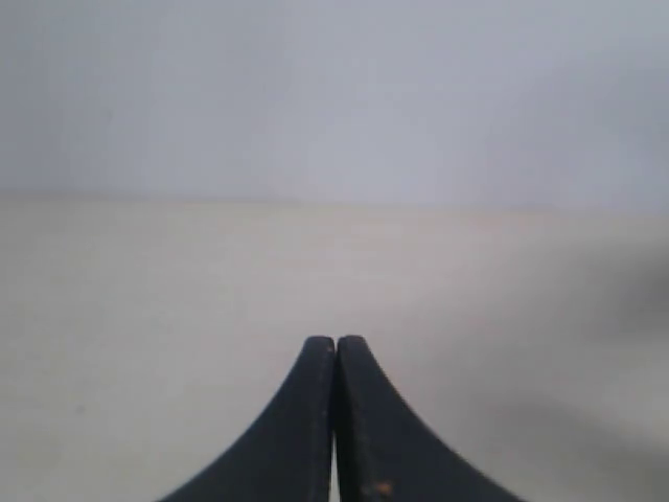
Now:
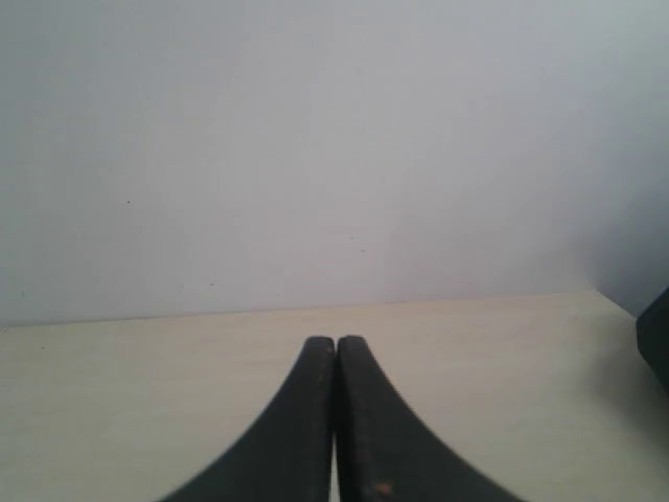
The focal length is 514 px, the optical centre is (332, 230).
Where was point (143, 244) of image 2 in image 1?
[279, 136]
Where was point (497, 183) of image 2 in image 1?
[666, 92]
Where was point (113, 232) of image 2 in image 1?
[253, 123]
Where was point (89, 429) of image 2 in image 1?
[238, 303]
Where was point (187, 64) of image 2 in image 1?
out of view
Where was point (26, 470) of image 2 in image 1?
[191, 332]
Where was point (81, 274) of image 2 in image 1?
[224, 159]
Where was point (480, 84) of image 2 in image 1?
out of view
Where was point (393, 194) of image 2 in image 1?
[539, 98]
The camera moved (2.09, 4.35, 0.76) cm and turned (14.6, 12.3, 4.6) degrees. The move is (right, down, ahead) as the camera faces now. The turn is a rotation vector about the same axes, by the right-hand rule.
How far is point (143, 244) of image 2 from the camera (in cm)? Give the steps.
Match in image 1: (279, 136)
Lens distortion: small
With the camera's turn undone = (279, 136) rotated by (-14.6, -12.3, -4.6) degrees = (162, 276)
Disparity in y = 276 - 244 = 32 px
Pixels from centre = 276 - 230 = 46 px
Depth = (focal length · move down - pixels from centre · move ahead) / disparity = (514 · 4.35 - 46 · 0.76) / 32 = (2235.9 - 34.96) / 32 = 2200.94 / 32 = 68.8 cm
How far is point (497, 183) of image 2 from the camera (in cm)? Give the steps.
Match in image 1: (666, 92)
Lens distortion: small
With the camera's turn undone = (666, 92) rotated by (-14.6, -12.3, -4.6) degrees = (512, 215)
Disparity in y = 215 - 183 = 32 px
Pixels from centre = 215 - 230 = -15 px
Depth = (focal length · move down - pixels from centre · move ahead) / disparity = (514 · 4.35 - (-15) · 0.76) / 32 = (2235.9 - (-11.4)) / 32 = 2247.3 / 32 = 70.2 cm
